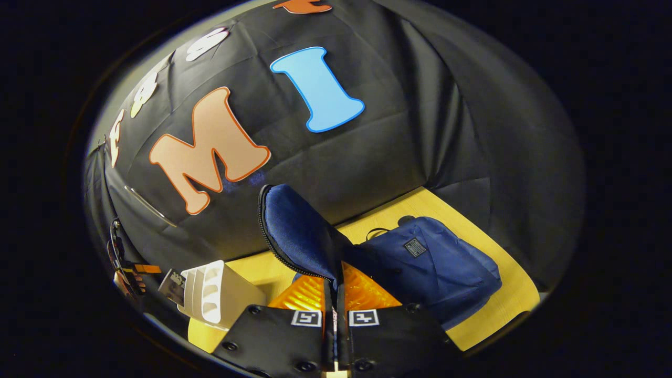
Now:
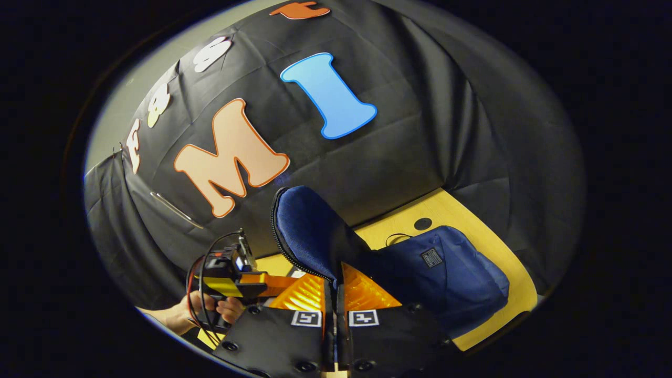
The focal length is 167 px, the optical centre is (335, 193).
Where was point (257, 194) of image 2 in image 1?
[234, 189]
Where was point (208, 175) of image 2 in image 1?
[183, 168]
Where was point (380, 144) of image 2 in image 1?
[365, 140]
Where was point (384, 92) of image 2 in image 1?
[373, 89]
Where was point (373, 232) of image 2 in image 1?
[355, 229]
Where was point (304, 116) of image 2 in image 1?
[290, 108]
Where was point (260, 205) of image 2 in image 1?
[237, 201]
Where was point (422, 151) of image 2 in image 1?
[406, 150]
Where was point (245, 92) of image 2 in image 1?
[231, 81]
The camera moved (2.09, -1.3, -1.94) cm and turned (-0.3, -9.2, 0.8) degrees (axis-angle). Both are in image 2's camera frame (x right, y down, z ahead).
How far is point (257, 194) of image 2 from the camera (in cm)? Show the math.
In image 1: (234, 189)
Lens distortion: too large to triangulate
Depth ~ 46.9 cm
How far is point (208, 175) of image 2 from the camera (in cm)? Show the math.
In image 1: (183, 168)
Lens distortion: too large to triangulate
Depth ~ 43.9 cm
